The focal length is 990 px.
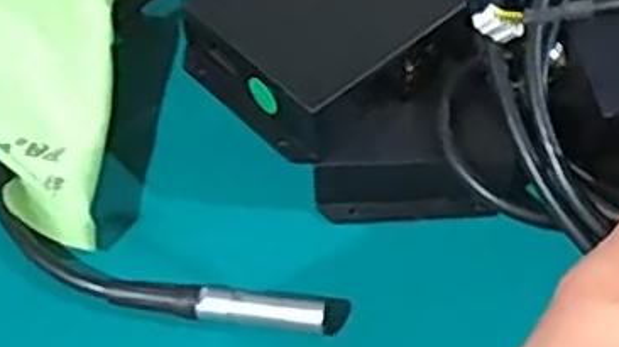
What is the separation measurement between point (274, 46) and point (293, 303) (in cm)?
8.1

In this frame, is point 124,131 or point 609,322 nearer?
point 609,322

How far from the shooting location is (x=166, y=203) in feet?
1.132

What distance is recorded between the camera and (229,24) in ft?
1.068

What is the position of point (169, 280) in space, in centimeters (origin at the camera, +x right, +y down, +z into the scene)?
(-4.4, 3.4, 32.4)

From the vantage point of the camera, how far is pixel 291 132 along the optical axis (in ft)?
1.063

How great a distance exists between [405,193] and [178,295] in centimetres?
8.4

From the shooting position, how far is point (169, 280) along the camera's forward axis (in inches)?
12.74

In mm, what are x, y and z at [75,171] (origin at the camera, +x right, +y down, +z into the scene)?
(-74, 0, 327)

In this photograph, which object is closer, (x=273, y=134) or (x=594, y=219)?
(x=594, y=219)

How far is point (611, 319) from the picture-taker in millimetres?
223

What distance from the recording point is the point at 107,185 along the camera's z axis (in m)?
0.344

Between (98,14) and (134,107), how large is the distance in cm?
3.4

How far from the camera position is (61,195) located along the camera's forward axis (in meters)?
0.323

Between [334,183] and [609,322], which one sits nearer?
[609,322]

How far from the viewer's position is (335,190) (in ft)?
1.108

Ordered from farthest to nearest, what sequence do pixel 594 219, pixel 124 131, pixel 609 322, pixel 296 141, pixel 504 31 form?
pixel 124 131, pixel 296 141, pixel 594 219, pixel 504 31, pixel 609 322

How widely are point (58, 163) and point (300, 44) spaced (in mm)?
86

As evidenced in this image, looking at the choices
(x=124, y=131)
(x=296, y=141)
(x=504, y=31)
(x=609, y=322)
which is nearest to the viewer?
(x=609, y=322)

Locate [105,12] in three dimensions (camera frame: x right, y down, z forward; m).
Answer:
(-0.070, -0.056, 0.358)

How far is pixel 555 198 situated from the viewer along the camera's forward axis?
0.297 m

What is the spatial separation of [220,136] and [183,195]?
26 mm

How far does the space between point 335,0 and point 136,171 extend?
0.297 ft
